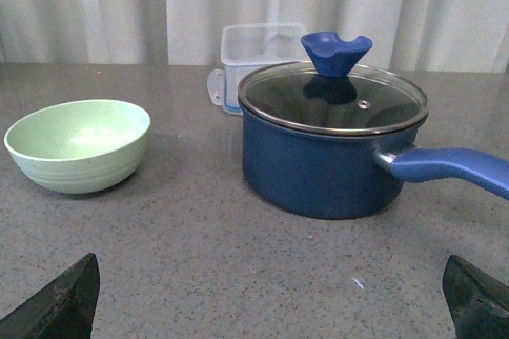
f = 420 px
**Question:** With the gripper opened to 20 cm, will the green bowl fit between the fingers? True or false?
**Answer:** true

